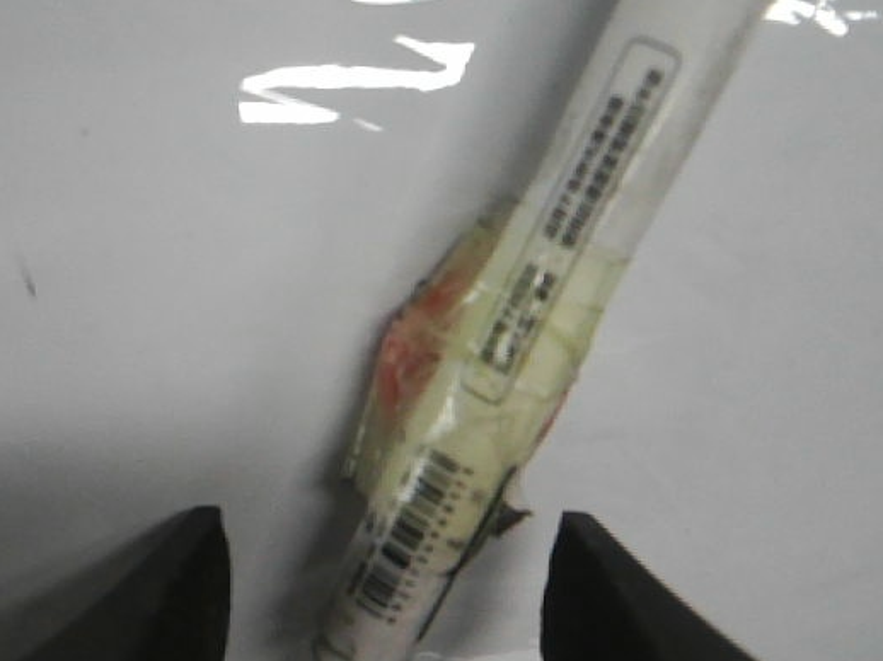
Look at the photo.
- Is the gap between the fingertips and the marker smaller than 3 in?
- Yes
